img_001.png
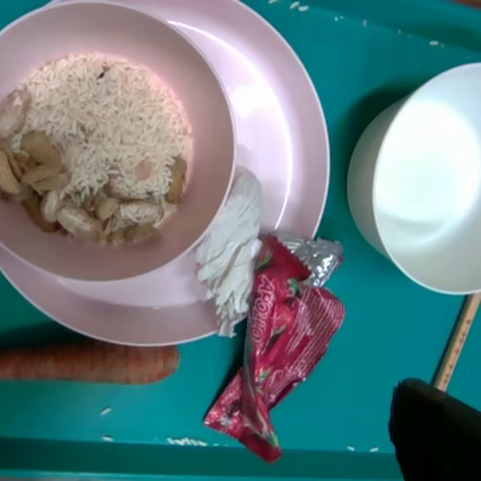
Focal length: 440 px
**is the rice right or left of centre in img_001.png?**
left

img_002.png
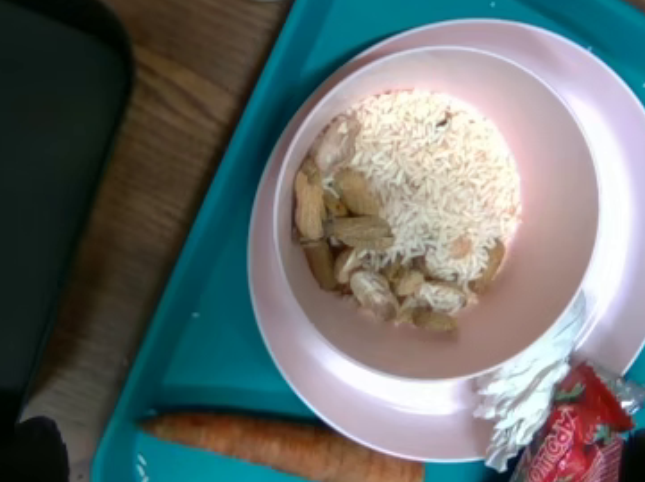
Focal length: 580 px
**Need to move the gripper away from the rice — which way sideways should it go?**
left

